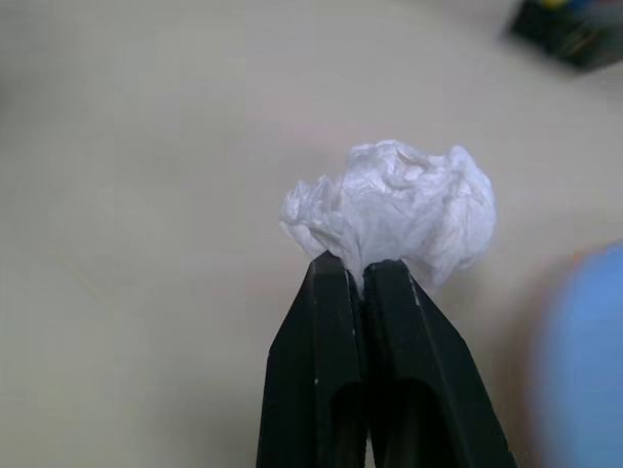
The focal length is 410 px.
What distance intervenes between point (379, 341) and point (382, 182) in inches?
1.84

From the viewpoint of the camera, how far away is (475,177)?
10.9 centimetres

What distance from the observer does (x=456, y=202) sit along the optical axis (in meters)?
0.101

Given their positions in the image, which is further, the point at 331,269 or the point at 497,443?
the point at 331,269

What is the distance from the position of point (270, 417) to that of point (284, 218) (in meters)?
0.053

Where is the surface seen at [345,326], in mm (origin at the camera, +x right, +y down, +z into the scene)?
(6, 15, 65)

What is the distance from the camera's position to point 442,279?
99 mm

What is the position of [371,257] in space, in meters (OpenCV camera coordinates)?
(0.013, 0.005, 0.089)

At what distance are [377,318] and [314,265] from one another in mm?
17

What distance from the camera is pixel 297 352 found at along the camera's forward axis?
0.064 m

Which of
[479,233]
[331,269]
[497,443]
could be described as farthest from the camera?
[479,233]

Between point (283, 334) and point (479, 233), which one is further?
point (479, 233)

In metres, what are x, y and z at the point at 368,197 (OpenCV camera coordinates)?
(0.014, -0.008, 0.095)

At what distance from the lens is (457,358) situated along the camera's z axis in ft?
0.206

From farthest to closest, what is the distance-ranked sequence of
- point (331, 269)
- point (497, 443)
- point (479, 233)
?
1. point (479, 233)
2. point (331, 269)
3. point (497, 443)

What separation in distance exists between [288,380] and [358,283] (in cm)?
2.8

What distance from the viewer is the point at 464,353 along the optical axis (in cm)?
6.4

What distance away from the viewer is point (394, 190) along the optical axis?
0.100 m

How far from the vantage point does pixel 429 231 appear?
97mm

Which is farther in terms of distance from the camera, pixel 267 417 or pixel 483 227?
pixel 483 227

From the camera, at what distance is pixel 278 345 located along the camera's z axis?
6.6 centimetres

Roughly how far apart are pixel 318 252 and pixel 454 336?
3.5 centimetres
